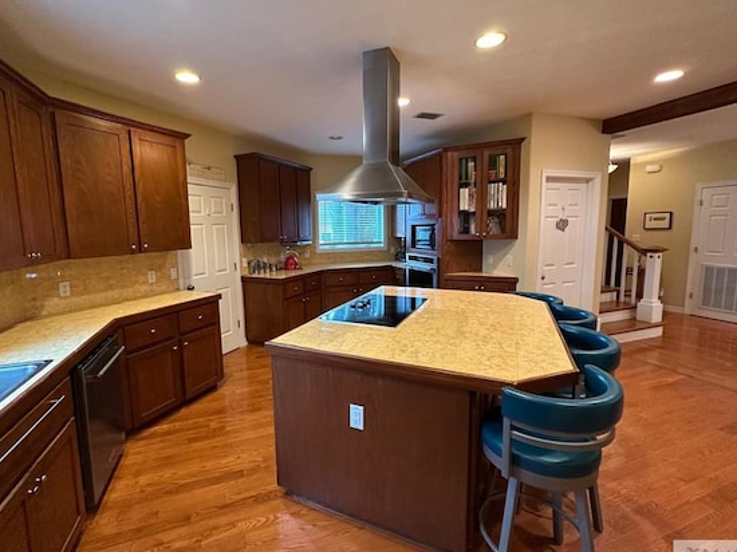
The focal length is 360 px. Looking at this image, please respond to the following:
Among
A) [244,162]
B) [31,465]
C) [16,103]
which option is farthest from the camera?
[244,162]

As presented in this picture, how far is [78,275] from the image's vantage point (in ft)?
8.42

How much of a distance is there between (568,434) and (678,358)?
155 inches

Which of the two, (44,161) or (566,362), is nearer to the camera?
(566,362)

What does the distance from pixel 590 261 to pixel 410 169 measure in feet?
7.97

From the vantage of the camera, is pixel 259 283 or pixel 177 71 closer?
pixel 177 71

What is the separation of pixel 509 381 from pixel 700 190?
6.41 m

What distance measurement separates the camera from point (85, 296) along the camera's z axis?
8.56 ft

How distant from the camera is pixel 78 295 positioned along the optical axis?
257cm

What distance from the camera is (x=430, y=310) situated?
2453 mm

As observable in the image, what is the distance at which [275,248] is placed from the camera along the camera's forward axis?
4944 mm

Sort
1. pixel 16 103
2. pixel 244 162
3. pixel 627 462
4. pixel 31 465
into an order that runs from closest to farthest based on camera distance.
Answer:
1. pixel 31 465
2. pixel 16 103
3. pixel 627 462
4. pixel 244 162

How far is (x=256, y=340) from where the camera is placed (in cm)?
448

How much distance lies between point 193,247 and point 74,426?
225 cm

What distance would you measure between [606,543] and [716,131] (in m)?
5.38

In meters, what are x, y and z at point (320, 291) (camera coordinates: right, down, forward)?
(-0.69, 0.21, 4.94)

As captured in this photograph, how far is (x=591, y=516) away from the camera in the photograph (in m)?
1.90

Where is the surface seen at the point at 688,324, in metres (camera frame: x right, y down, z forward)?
(4.52, 0.68, 5.45)

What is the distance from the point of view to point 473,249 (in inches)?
178

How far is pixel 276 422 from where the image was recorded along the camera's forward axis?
1882 mm

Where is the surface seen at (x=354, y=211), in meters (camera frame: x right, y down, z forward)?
(-0.26, -1.07, 5.76)

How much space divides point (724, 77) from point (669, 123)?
1.22 m

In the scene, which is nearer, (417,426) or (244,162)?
(417,426)
